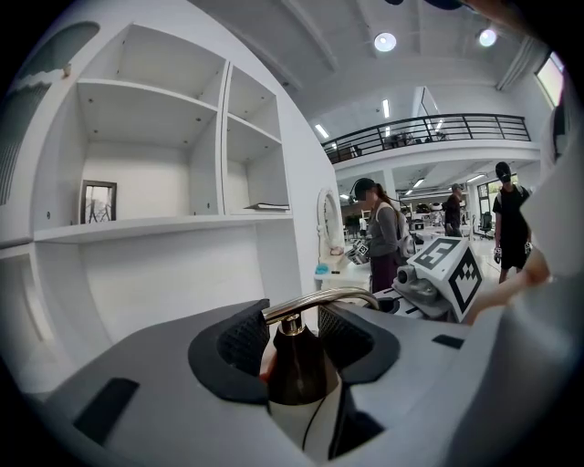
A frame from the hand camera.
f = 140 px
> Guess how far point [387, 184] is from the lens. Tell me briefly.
Depth: 303.2 centimetres.
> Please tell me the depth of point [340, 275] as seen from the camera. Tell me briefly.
110.1 centimetres, roughly.
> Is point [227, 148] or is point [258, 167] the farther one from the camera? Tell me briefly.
That's point [258, 167].
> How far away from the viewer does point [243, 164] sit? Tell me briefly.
Close to 63.4 centimetres.
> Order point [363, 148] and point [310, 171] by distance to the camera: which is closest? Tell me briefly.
Point [310, 171], it seems.
